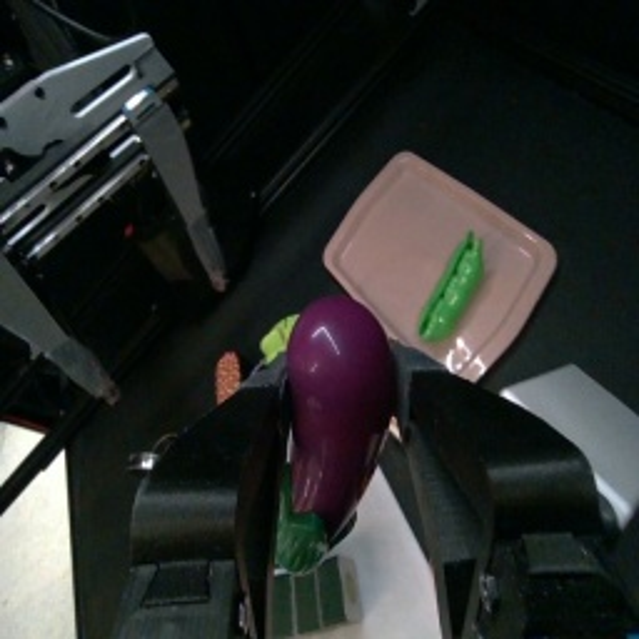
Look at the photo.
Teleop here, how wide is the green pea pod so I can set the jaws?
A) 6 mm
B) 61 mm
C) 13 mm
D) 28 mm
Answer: D) 28 mm
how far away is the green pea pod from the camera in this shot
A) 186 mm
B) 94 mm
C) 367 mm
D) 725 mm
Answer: C) 367 mm
